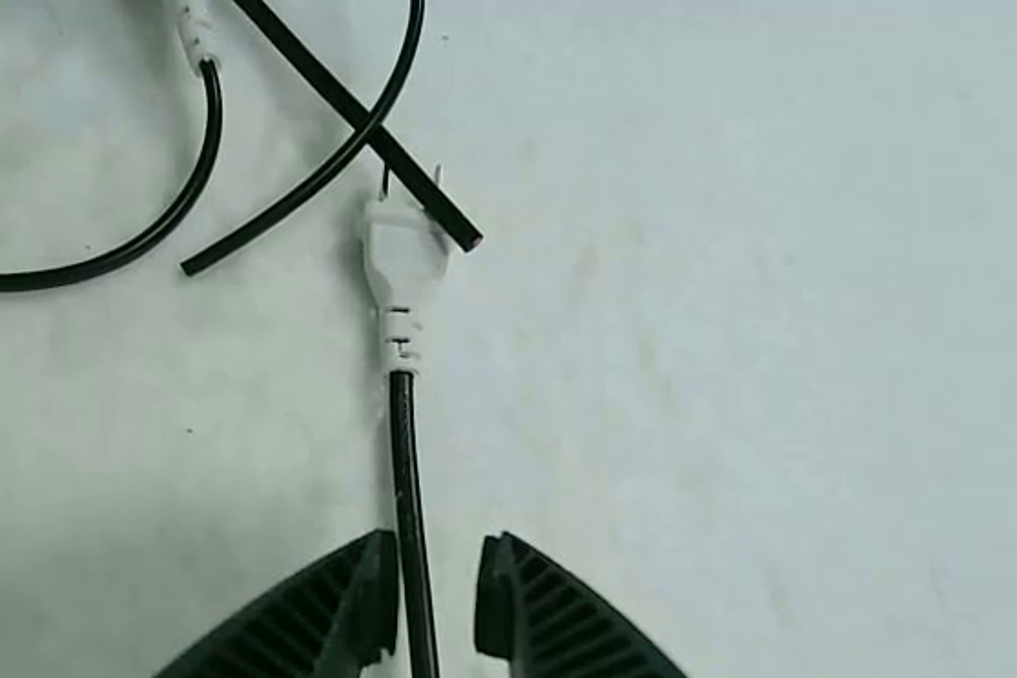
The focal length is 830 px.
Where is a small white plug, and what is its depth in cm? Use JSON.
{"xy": [407, 246], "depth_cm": 18.5}
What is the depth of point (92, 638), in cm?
15.4
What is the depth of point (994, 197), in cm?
25.1
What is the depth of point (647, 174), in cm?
22.2
